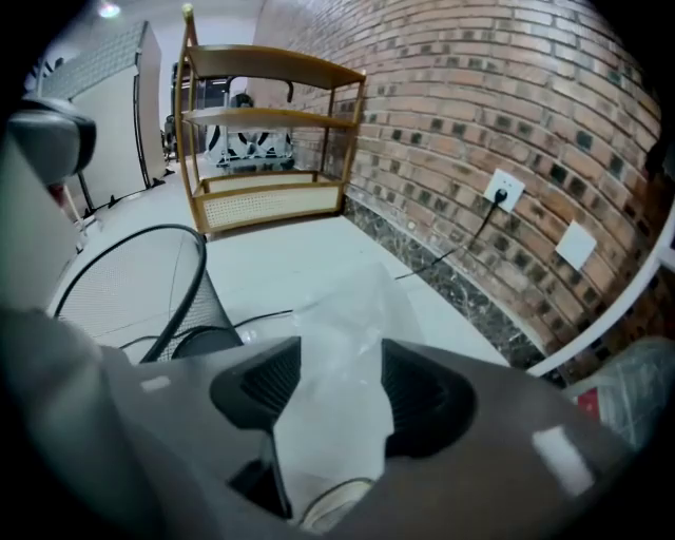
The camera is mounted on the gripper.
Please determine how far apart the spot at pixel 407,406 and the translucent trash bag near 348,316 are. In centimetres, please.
34.5
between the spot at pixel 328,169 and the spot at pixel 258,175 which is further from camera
spot at pixel 328,169
